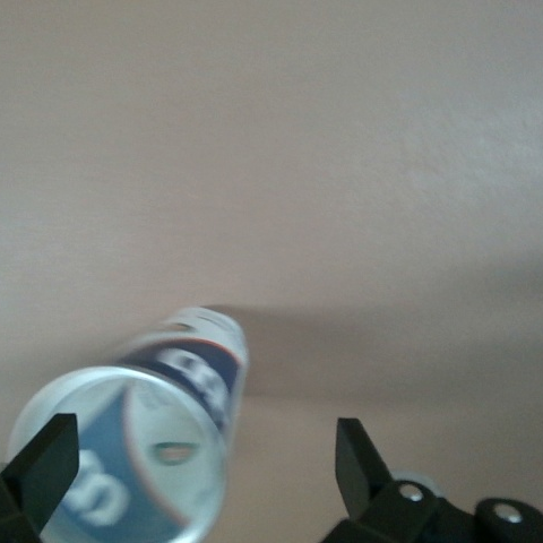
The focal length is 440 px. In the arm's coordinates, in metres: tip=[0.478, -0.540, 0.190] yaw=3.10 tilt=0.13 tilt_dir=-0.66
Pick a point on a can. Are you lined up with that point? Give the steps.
Can: at (155, 412)
Where the gripper would land: (209, 437)
Gap right in the image ≈ -0.026 m
Gap up in the image ≈ 0.004 m
Image right, in the arm's axes = (cos(yaw), sin(yaw)) = (cos(3.10), sin(3.10)) = (-0.999, 0.042)
Image up, in the arm's axes = (-sin(yaw), cos(yaw)) = (-0.042, -0.999)
Move = gap right · image right + gap up · image up = -0.026 · (-0.999, 0.042) + 0.004 · (-0.042, -0.999) = (0.026, -0.005) m
New position = tip + move = (0.478, -0.540) + (0.026, -0.005) = (0.504, -0.545) m
Length of the move = √(0.026² + (-0.005)²) = 0.026 m
Lined up (within 0.02 m)? 0.026 ≥ 0.02, so no
